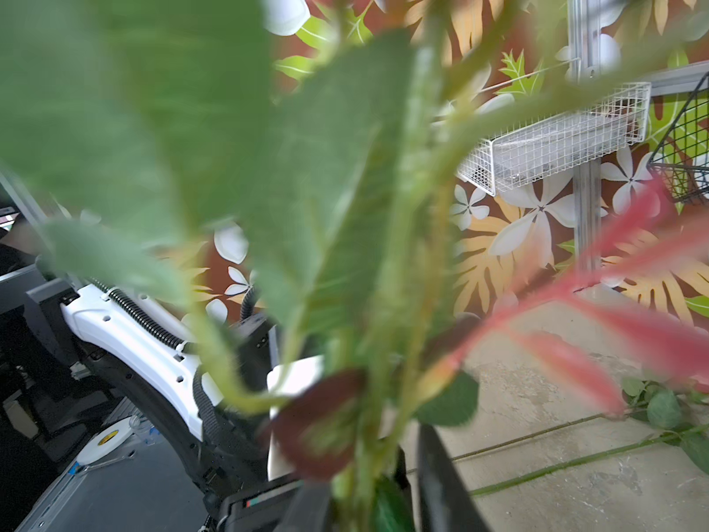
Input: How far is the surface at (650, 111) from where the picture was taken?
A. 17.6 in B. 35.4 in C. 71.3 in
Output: A
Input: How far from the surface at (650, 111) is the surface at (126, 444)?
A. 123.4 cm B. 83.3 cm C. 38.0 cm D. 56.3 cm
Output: A
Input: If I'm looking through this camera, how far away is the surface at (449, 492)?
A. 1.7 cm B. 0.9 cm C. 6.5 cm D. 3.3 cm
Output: C
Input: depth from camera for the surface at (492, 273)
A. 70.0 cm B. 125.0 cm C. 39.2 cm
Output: A
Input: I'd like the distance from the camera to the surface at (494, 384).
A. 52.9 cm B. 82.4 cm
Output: A
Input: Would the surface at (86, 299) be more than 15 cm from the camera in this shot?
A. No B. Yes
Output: B
